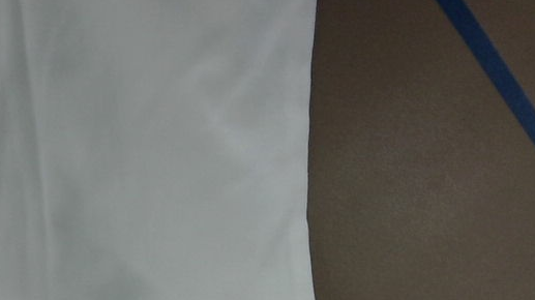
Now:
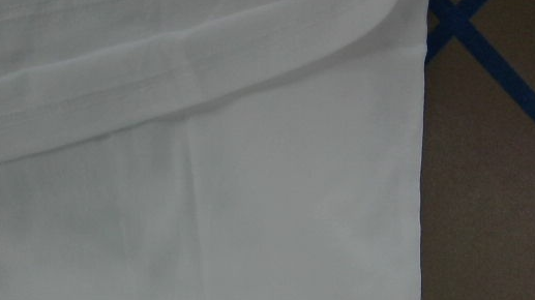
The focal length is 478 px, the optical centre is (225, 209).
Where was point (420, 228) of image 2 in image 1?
[307, 126]
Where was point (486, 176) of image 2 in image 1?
[385, 69]
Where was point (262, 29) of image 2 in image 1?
out of view
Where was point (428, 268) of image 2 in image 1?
[314, 176]
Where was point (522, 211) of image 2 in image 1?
[421, 116]
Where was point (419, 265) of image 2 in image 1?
[304, 171]
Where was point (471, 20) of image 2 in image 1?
out of view
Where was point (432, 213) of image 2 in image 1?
[321, 109]
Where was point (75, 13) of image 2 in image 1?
out of view
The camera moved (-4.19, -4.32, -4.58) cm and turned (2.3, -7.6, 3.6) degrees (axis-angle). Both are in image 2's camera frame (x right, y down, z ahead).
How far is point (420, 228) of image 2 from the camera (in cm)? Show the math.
In image 1: (307, 126)
Lens distortion: small
Without the rotation = (307, 126) rotated by (-2.3, 7.6, -3.6) degrees = (368, 136)
Shift in y = 136 − 228 = -92 px
Pixels from centre = 136 − 209 = -73 px
Depth = (focal length × move down − pixels from centre × move ahead) / shift = (478 × (-4.32) − (-73) × (-4.58)) / (-92) = (-2064.96 − 334.34) / (-92) = -2399.3 / (-92) = 26.1 cm
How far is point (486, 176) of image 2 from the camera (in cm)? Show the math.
In image 1: (385, 69)
Lens distortion: small
Without the rotation = (385, 69) rotated by (-2.3, 7.6, -3.6) degrees = (448, 70)
Shift in y = 70 − 176 = -106 px
Pixels from centre = 70 − 209 = -139 px
Depth = (focal length × move down − pixels from centre × move ahead) / shift = (478 × (-4.32) − (-139) × (-4.58)) / (-106) = (-2064.96 − 636.62) / (-106) = -2701.58 / (-106) = 25.5 cm
